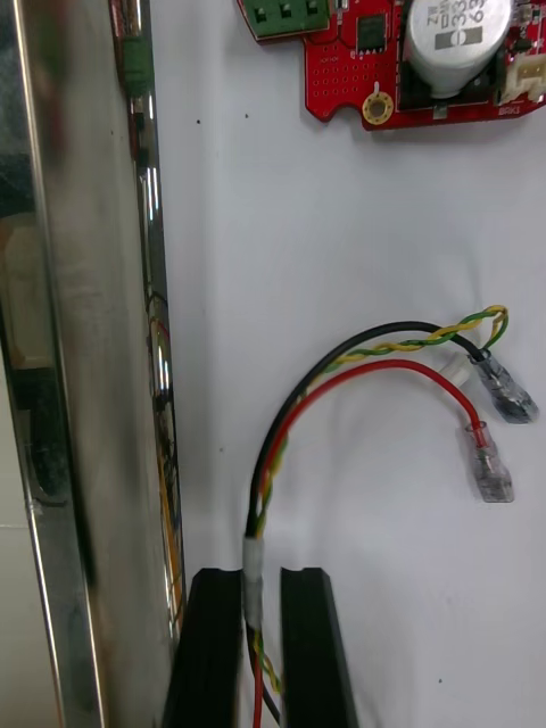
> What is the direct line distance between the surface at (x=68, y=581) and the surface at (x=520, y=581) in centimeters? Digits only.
11.6
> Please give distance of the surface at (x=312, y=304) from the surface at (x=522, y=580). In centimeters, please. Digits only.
9.7
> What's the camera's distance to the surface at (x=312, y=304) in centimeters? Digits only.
10.6
